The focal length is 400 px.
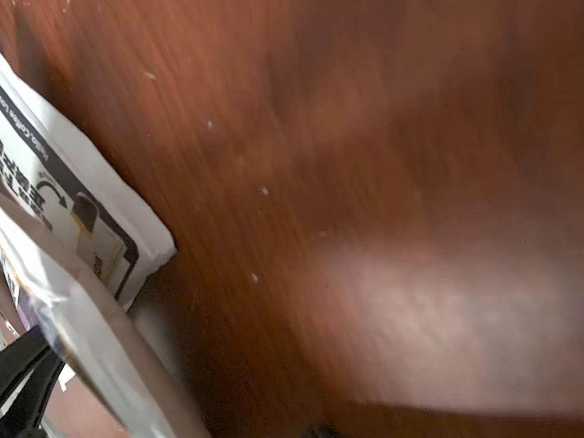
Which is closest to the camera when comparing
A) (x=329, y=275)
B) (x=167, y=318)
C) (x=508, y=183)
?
(x=508, y=183)

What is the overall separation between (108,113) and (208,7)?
0.157ft

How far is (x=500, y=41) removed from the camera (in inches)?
1.91

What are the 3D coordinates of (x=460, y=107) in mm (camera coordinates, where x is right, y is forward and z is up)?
(18, 53, 12)

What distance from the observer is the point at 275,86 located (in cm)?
6.6

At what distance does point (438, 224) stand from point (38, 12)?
0.377 ft

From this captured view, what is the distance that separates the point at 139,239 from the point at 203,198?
3.1cm

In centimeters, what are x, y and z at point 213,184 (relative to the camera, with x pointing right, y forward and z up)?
(-1.7, 8.4, 0.7)

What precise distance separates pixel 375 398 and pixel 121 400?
0.180 feet

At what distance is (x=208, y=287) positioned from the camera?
102mm

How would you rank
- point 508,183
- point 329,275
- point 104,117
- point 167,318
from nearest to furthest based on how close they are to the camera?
point 508,183, point 329,275, point 104,117, point 167,318

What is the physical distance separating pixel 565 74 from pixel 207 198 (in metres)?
0.060

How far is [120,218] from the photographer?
10.7cm

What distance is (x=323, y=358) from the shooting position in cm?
8.5

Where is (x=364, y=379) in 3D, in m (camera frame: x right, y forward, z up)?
(0.012, 0.080, -0.028)

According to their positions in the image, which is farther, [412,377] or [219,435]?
[219,435]

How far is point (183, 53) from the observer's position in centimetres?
7.4

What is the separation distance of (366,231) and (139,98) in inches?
2.28

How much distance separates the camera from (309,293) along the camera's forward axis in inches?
3.15

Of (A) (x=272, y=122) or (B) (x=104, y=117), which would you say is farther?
(B) (x=104, y=117)

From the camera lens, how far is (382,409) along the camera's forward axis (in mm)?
80

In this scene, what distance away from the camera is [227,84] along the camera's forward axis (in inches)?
2.81

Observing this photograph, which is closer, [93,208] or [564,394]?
[564,394]
